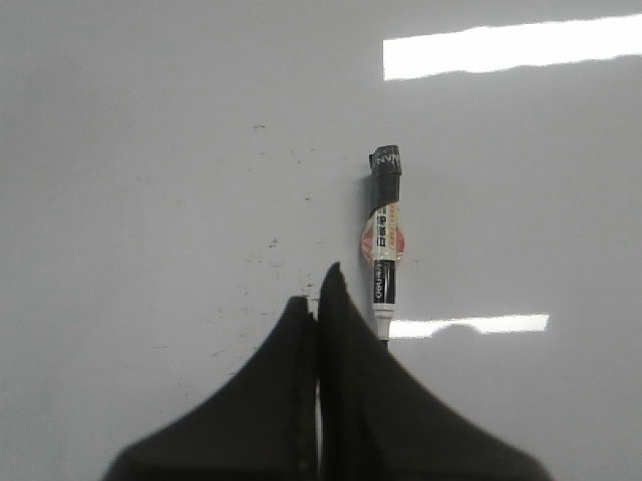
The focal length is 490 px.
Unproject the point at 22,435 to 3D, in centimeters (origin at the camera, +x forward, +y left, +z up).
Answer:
(32.9, 19.9, -14.5)

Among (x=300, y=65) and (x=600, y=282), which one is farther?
(x=300, y=65)

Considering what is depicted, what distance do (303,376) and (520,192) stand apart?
1.005 feet

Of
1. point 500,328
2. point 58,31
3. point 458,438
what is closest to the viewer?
point 458,438

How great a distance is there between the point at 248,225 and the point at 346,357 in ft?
0.911

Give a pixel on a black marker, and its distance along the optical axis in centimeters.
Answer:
(381, 242), 32.6 centimeters

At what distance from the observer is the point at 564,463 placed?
305 mm

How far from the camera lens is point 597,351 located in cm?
32.2

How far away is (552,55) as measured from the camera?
0.377 m

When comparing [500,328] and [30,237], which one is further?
[30,237]

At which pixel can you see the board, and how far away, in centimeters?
(151, 150), 37.9 centimeters

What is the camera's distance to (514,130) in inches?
14.37

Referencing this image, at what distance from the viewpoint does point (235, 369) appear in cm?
33.2

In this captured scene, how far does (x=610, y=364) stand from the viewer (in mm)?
319

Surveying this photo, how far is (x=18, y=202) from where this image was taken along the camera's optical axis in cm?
37.5

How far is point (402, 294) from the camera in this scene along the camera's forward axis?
341 mm

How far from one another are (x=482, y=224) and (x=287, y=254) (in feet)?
0.459

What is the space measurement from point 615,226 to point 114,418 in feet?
1.190

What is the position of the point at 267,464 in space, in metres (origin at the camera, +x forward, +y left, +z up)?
(0.054, 0.006, -0.027)
